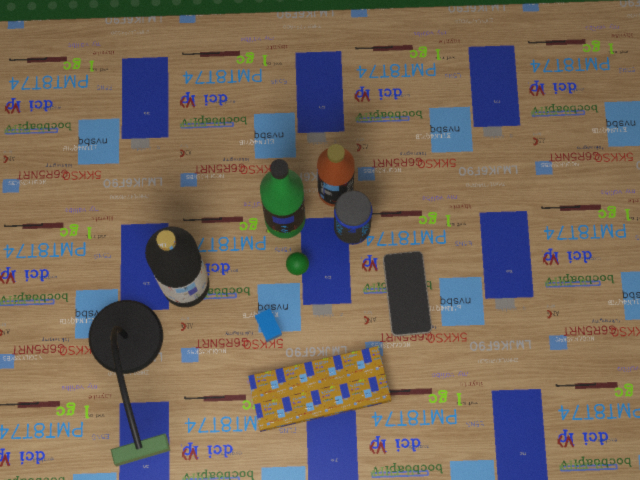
- Is the bottle at 283,200 more distant from the camera than 100 cm? Reply YES or NO.
- YES
- How far would I have to move to get from the bottle at 283,200 to the box at 319,388 in a straight line?
- Roughly 35 cm.
- From the camera, how far is the jar at 352,217?
- 236 cm from the camera.
- From the camera, how far is the box at 319,388?
- 239 cm, roughly.
- Camera-to-point at 352,458 range?
- It's about 238 cm away.
